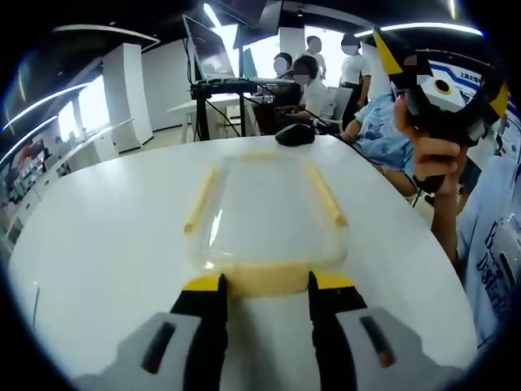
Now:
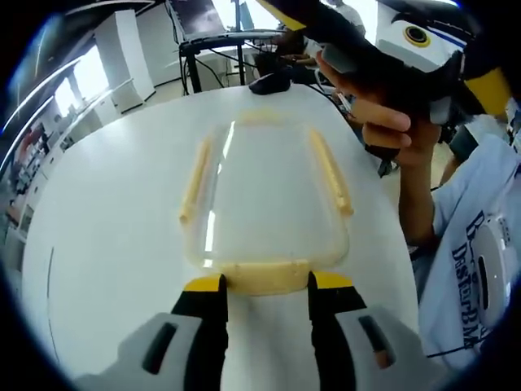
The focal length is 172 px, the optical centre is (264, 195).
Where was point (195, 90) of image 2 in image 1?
[201, 137]
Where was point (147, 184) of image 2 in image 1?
[172, 245]
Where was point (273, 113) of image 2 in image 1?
[310, 166]
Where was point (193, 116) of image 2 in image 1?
[217, 164]
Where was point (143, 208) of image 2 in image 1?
[172, 279]
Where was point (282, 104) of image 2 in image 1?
[315, 156]
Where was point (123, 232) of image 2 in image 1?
[142, 309]
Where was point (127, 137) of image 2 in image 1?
[133, 178]
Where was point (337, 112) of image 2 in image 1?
[367, 163]
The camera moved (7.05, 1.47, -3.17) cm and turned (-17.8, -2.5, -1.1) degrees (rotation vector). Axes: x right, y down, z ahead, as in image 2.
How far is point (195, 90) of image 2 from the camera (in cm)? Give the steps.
Match in image 1: (201, 137)
Lens distortion: too large to triangulate
Depth ≈ 55.0 cm
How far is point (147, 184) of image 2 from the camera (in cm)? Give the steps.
Match in image 1: (172, 245)
Lens distortion: too large to triangulate
Depth ≈ 18.8 cm
